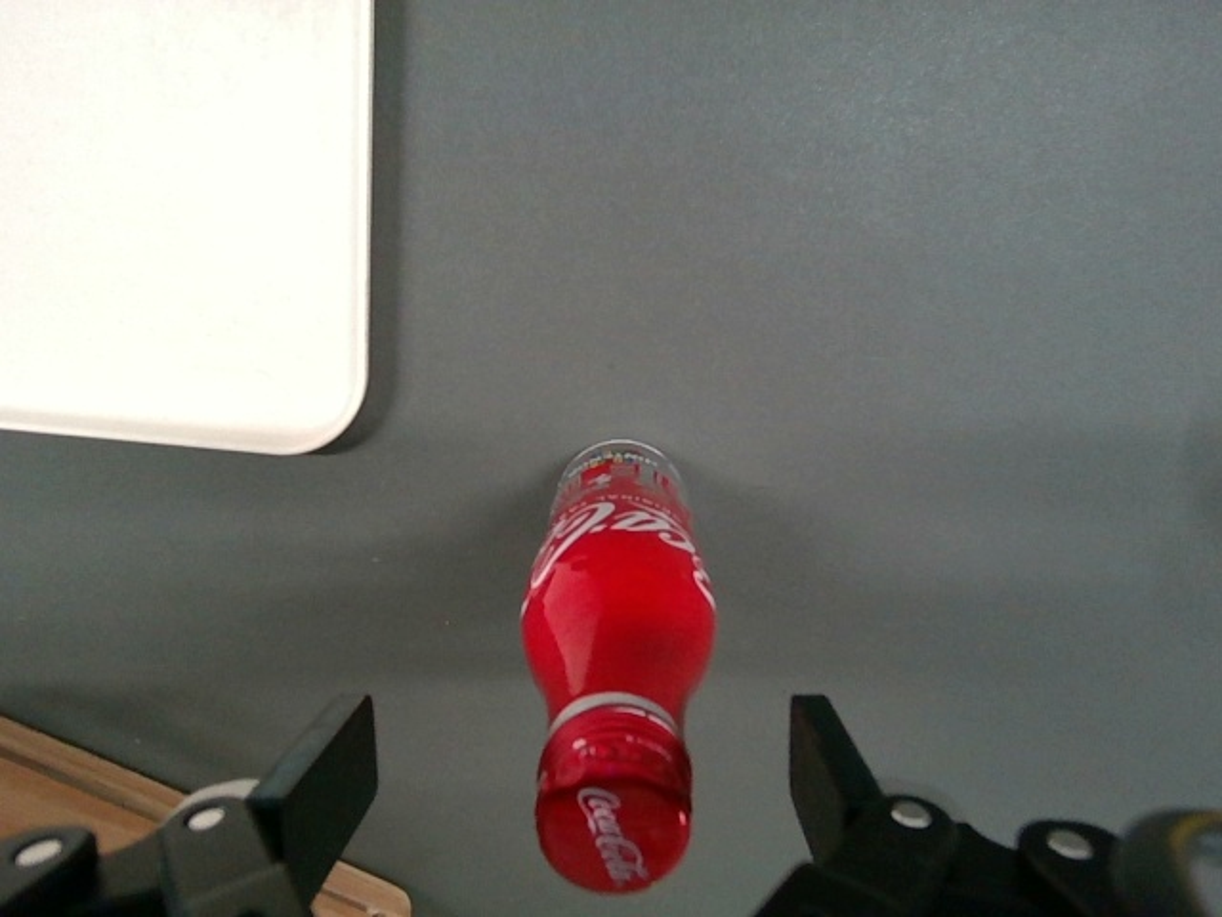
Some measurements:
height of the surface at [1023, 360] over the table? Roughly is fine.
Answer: Relative to the table, the height of the surface at [1023, 360] is 0 cm.
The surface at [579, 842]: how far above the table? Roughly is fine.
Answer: The surface at [579, 842] is 18 cm above the table.
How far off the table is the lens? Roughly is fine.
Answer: The lens's height over the table is 28 cm.
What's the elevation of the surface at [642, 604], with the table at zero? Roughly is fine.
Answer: The surface at [642, 604] is 13 cm above the table.
